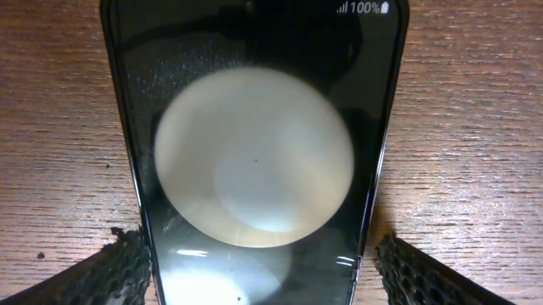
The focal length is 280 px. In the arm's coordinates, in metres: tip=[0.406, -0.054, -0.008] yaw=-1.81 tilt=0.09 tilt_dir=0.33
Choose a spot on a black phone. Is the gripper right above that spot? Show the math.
Black phone: pixel (328, 41)
Going straight down, the gripper lands at: (269, 250)
Gap right in the picture ≈ 0.015 m
Gap up in the picture ≈ 0.068 m
Picture right, in the arm's axes = (cos(yaw), sin(yaw)) = (cos(-1.81), sin(-1.81)) = (-0.237, -0.972)
Picture up, in the arm's axes = (-sin(yaw), cos(yaw)) = (0.972, -0.237)
Move = gap right × picture right + gap up × picture up = 0.015 × (-0.237, -0.972) + 0.068 × (0.972, -0.237) = (0.063, -0.031) m
Goal = tip + move = (0.406, -0.054) + (0.063, -0.031) = (0.469, -0.085) m
Length of the move = √(0.063² + (-0.031)²) = 0.070 m
Lined up (within 0.02 m)? 0.070 ≥ 0.02, so no
